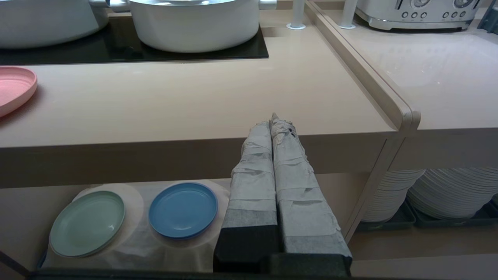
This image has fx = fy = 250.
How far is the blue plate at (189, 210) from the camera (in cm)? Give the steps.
True size ≈ 19.2 cm
Edge pixels: (149, 210), (216, 210)
Size in the image = 216 − 149 = 67 px
Depth = focal length × true size ÷ size in the image = 250 × 19.2 ÷ 67 = 71.6 cm
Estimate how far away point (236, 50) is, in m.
0.59
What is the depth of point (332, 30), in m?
0.62
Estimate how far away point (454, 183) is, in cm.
68.3
